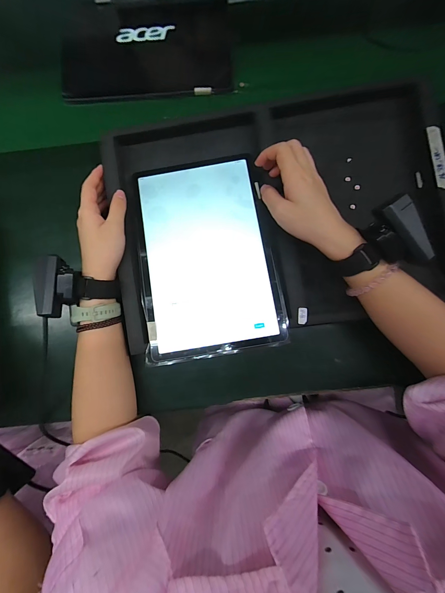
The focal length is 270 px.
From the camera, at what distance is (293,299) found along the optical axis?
0.33 meters

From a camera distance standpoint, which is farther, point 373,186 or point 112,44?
point 112,44

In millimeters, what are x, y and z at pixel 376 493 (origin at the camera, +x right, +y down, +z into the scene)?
(134, 172, 234)

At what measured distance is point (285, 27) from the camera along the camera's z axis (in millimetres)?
406

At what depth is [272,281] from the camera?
13.10 inches

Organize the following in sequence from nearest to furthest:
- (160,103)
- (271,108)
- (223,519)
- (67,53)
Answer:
(223,519), (271,108), (160,103), (67,53)

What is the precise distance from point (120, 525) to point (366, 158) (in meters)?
0.48

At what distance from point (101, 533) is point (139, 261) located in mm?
268

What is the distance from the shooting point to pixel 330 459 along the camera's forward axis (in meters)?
0.28

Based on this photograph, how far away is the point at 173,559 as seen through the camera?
19.7 cm

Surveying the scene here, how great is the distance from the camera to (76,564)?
0.20m

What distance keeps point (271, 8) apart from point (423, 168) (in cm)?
33.8

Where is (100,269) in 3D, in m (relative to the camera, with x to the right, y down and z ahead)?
(-0.143, -0.032, 0.316)

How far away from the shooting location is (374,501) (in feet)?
0.75

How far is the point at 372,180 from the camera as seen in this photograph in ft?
1.17

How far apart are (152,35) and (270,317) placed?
17.90 inches

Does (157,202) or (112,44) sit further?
(112,44)

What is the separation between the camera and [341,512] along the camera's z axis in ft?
0.71

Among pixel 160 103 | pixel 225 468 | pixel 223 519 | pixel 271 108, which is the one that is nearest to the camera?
pixel 223 519

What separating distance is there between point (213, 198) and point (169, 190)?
0.06 metres

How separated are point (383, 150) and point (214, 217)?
0.24 m

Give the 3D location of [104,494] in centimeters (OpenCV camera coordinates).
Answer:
(-10.5, 17.7, 23.9)

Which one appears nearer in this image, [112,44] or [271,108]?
[271,108]
